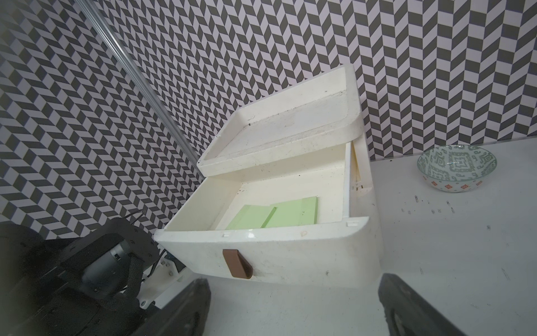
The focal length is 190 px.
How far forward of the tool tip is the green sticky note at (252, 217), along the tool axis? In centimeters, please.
Around 17.1 cm to go.
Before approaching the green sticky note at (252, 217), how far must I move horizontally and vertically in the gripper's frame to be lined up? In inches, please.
Move the gripper 1.8 in to the left and 3.9 in down.
